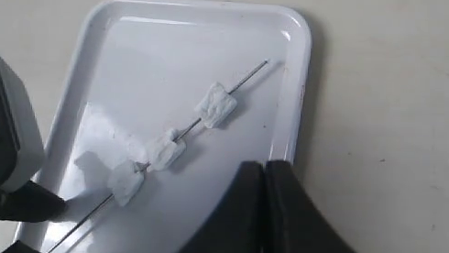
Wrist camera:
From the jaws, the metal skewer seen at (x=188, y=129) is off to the left as seen in the photo.
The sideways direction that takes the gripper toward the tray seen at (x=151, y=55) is left.
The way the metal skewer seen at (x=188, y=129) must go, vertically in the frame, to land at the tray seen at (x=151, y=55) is up.
